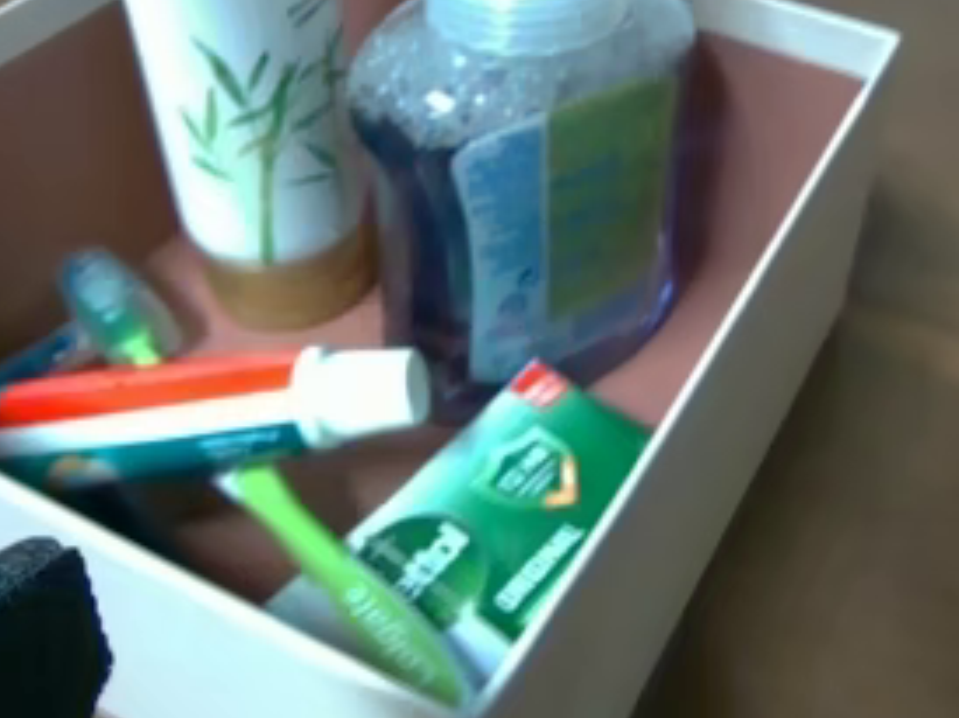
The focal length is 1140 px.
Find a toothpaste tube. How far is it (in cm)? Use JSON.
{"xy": [204, 415], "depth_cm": 23.6}
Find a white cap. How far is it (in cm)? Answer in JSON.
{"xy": [362, 390], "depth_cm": 23.1}
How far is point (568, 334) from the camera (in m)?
0.282
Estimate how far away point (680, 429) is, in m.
0.187
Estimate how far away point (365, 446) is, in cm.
28.9
